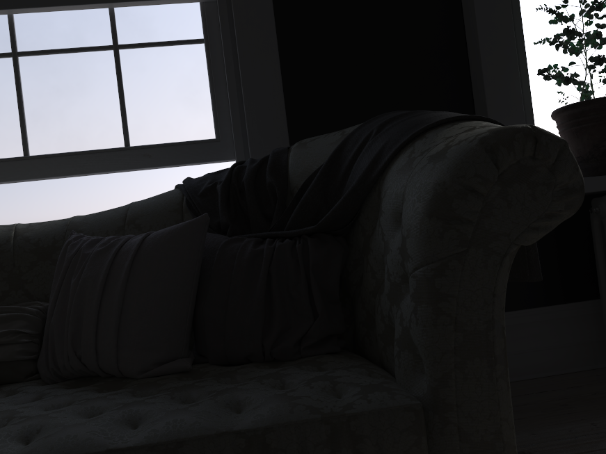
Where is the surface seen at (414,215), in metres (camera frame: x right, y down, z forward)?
(0.23, -0.02, 1.30)

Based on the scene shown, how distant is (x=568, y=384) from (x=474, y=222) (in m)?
1.90

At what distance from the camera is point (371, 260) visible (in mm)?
1638

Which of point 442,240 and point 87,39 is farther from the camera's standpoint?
point 87,39

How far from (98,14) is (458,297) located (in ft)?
7.39

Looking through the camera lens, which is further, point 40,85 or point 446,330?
point 40,85

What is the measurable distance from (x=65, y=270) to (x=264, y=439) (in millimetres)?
983

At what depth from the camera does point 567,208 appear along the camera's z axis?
1236mm

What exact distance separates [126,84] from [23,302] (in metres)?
1.17

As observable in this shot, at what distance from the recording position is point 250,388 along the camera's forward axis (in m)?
1.35

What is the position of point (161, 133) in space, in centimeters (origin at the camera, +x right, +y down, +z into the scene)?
(-63, -42, 277)

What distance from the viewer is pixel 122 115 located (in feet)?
9.01

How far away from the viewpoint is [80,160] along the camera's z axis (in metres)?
2.70

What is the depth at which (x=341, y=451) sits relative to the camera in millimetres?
1159

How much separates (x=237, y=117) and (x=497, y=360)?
1.83 meters

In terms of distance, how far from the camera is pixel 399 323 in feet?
4.51

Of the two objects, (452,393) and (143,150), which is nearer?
(452,393)

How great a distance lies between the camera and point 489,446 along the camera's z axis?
1191 mm

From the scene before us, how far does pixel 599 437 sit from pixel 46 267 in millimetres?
1931

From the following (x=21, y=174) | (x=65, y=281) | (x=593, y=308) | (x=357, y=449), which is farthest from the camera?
(x=593, y=308)

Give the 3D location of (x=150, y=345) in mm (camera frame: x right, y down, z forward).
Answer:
(-409, 317, 1650)

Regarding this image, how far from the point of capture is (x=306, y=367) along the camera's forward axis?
60.6 inches

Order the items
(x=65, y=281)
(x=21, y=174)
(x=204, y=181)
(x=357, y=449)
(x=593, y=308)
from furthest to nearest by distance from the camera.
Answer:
(x=593, y=308), (x=21, y=174), (x=204, y=181), (x=65, y=281), (x=357, y=449)
